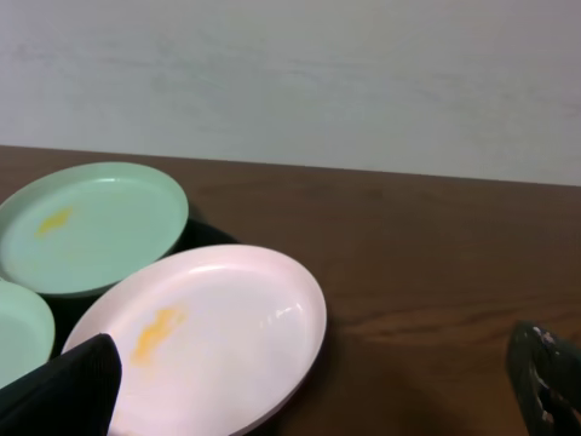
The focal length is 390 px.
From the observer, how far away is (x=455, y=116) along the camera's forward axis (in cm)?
56.2

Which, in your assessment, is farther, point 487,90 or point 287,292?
point 487,90

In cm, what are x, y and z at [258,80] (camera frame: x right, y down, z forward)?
(-4.4, -19.2, 54.9)

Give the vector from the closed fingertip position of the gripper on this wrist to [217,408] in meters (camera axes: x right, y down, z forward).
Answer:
(-0.049, 0.086, 0.154)

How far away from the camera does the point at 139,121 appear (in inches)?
23.18

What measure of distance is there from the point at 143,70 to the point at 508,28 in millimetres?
494

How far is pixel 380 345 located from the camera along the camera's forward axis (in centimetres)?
31.3

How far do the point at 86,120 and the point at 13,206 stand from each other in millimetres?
245

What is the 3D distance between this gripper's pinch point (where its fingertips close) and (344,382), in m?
0.209

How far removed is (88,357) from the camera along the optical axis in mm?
85

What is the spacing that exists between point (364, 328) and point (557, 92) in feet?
1.521

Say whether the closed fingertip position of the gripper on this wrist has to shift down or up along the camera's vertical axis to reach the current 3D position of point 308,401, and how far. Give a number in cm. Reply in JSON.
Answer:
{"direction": "down", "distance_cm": 9.1}

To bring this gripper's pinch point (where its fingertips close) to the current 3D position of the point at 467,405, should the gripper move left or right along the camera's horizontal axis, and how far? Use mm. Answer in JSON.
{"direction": "right", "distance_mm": 122}

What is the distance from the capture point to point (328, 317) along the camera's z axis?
339mm

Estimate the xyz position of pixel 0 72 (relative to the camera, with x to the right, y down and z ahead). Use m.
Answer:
(-0.410, -0.207, 0.562)

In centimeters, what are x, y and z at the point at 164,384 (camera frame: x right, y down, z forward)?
(-8.4, 11.1, 26.4)

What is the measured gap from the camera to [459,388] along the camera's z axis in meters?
0.282

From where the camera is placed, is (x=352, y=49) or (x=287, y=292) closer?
(x=287, y=292)

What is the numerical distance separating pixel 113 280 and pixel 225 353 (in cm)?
13.3

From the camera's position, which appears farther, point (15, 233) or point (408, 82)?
point (408, 82)

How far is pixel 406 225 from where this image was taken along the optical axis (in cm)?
47.7

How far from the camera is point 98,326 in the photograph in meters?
0.292

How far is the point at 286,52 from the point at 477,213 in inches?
13.15

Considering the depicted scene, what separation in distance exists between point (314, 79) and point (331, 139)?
0.092 m

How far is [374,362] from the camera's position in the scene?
299mm
